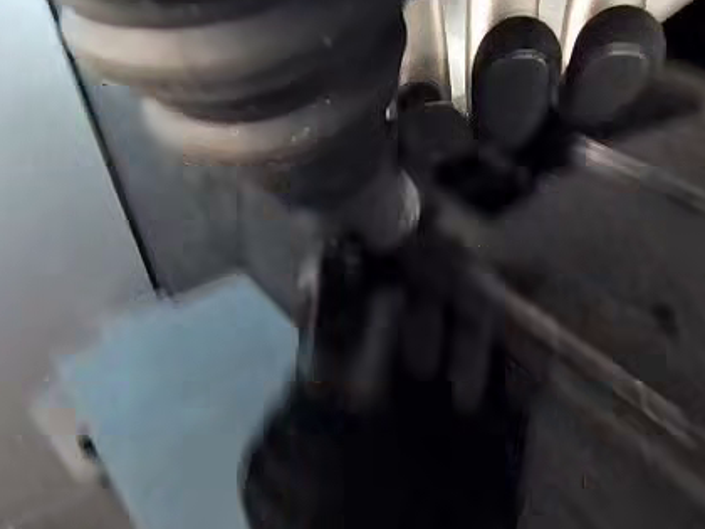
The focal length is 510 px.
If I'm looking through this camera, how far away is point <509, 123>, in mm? ~115 mm
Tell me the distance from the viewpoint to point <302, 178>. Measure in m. ~0.069 m
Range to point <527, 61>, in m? ~0.103 m
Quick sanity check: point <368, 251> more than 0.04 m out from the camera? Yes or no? Yes
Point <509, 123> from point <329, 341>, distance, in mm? ~67 mm
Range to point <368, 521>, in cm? ~7.3 cm
